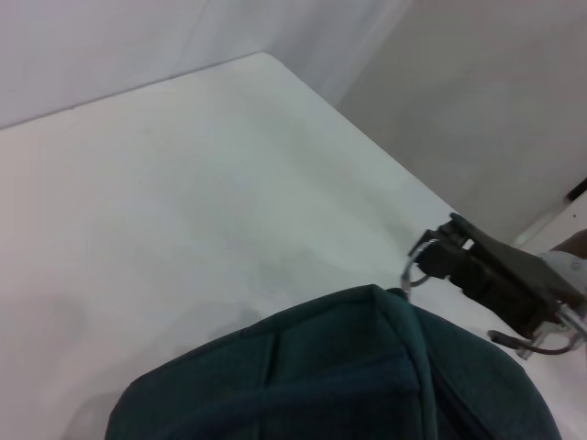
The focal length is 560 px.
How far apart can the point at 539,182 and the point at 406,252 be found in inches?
39.89

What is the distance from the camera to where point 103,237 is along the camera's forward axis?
40.7 centimetres

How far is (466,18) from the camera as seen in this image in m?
1.35

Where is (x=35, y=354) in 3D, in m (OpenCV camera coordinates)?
(-0.146, 0.076, 0.326)

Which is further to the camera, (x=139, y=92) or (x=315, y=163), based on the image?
(x=315, y=163)

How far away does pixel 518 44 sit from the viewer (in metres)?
1.34

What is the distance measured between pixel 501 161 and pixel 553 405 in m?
1.00

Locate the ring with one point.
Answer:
(418, 271)

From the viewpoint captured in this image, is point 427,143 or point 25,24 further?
point 427,143

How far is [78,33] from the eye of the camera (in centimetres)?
39.8

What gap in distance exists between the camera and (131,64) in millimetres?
494

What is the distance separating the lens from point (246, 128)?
0.61 m

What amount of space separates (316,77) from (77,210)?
78.6 cm

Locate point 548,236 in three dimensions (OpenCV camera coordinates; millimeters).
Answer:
(759, 42, 1646)

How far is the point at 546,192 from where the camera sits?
1.50m

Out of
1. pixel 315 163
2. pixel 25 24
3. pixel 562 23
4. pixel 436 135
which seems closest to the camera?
pixel 25 24

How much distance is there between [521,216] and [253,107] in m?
1.14

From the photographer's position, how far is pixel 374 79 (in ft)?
4.87
